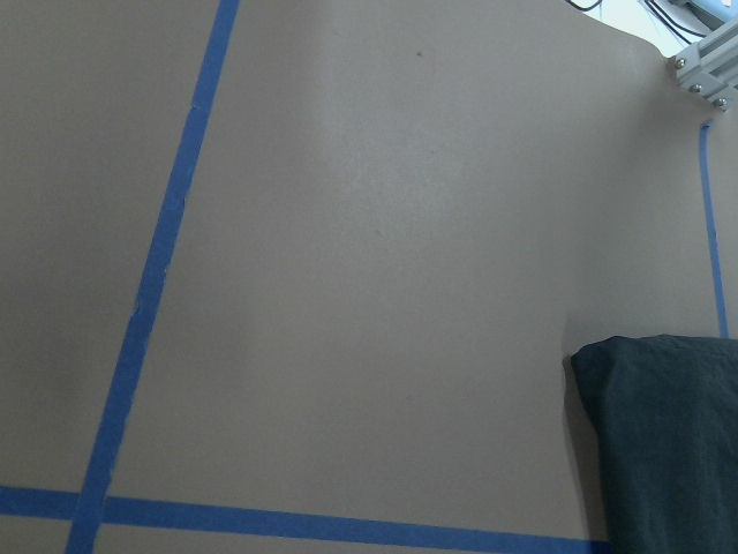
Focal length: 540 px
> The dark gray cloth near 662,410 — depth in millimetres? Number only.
322
